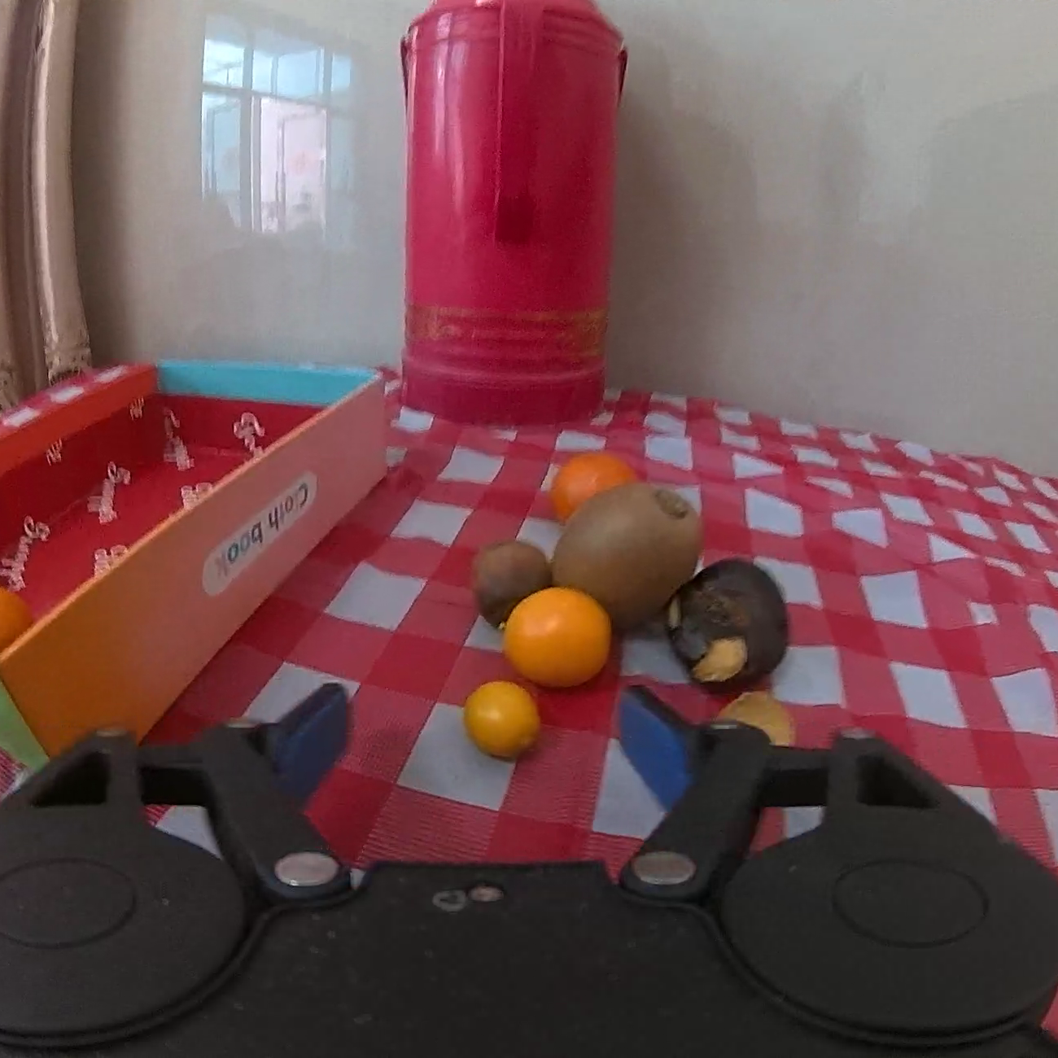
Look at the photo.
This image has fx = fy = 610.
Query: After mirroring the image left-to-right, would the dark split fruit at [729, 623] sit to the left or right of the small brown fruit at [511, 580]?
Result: Left.
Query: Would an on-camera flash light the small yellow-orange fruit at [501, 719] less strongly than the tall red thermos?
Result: No.
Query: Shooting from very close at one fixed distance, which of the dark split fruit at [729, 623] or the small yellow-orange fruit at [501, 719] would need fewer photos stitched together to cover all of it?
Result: The small yellow-orange fruit.
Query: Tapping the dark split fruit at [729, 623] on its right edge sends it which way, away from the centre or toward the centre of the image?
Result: Toward the centre.
